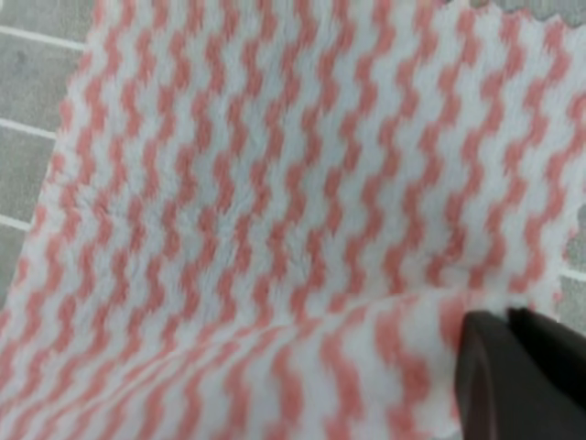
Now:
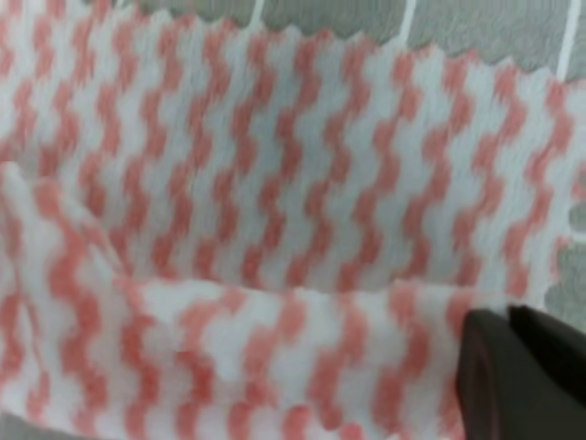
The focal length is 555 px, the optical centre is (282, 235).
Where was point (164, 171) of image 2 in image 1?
[260, 107]
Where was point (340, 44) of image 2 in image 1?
[412, 0]
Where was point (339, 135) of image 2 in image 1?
[409, 77]
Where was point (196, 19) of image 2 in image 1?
out of view
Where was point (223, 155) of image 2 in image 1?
[310, 94]
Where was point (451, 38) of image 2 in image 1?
out of view
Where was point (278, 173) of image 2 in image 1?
[356, 110]
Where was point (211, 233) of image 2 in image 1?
[299, 159]
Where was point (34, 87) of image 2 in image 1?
[152, 36]
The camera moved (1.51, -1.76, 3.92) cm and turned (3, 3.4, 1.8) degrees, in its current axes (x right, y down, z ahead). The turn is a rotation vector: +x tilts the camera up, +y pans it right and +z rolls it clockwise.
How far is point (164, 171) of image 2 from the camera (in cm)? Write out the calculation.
In image 1: (260, 107)
Lens distortion: small
Corrected for the turn = (260, 107) rotated by (-3, -3.4, -1.8) degrees = (224, 138)
Shift in x = 224 - 164 = 60 px
Pixels from centre = 224 - 282 = -58 px
Depth = (focal length * move right - pixels from centre * move ahead) / shift = (555 * 1.51 - (-58) * 3.92) / 60 = (838.05 - (-227.36)) / 60 = 1065.41 / 60 = 17.8 cm
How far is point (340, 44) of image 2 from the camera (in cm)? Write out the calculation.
In image 1: (412, 0)
Lens distortion: small
Corrected for the turn = (412, 0) rotated by (-3, -3.4, -1.8) degrees = (369, 33)
Shift in x = 369 - 340 = 29 px
Pixels from centre = 369 - 282 = 87 px
Depth = (focal length * move right - pixels from centre * move ahead) / shift = (555 * 1.51 - 87 * 3.92) / 29 = (838.05 - 341.04) / 29 = 497.01 / 29 = 17.1 cm
